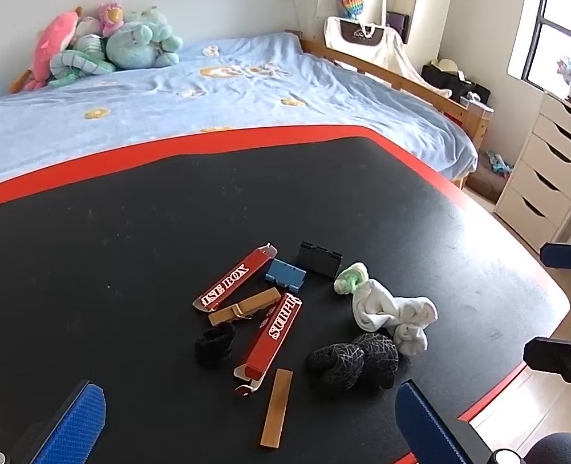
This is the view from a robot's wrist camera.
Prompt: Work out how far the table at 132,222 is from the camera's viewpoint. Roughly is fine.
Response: 35 cm.

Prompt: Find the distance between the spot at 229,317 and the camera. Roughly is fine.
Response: 26 cm.

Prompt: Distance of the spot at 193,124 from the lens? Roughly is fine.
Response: 73 cm.

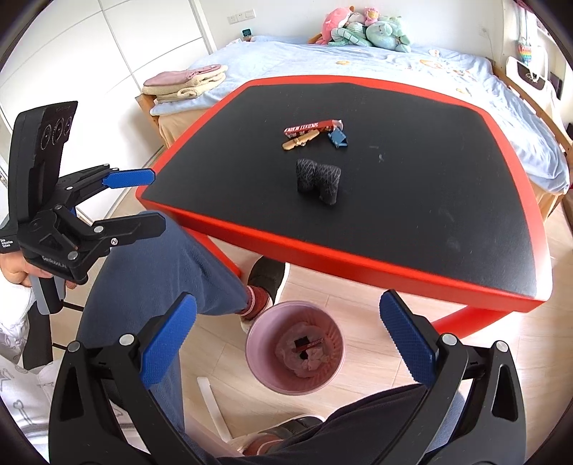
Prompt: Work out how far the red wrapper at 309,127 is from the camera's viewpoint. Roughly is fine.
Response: 32 cm.

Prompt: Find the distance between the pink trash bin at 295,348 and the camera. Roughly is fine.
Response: 56 cm.

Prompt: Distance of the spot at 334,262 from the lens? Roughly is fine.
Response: 22 cm.

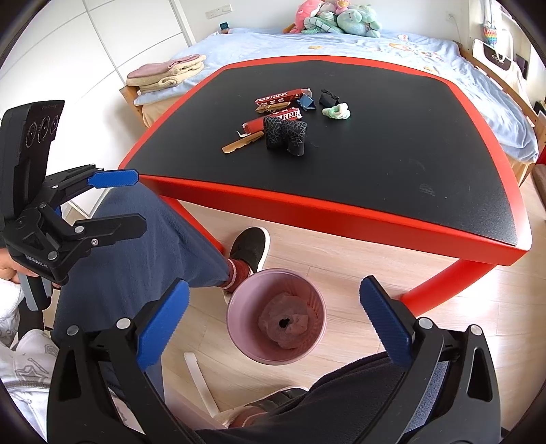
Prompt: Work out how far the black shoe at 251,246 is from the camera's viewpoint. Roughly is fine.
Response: 66 cm.

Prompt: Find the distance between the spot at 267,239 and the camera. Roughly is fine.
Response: 70 cm.

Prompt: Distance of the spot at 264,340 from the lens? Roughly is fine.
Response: 50 cm.

